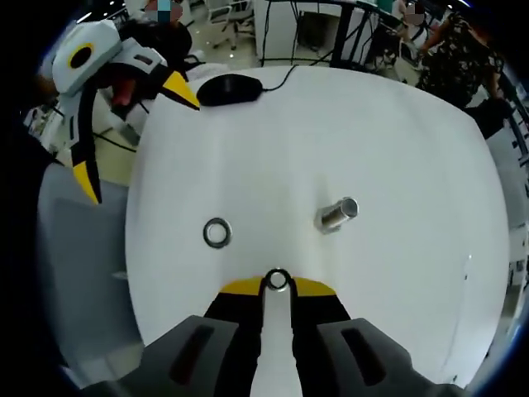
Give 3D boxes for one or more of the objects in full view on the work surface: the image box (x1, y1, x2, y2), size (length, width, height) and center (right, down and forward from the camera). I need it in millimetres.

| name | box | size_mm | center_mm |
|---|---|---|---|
| silver metal bolt | [315, 197, 359, 234] | [27, 21, 67] | [66, 17, 159] |

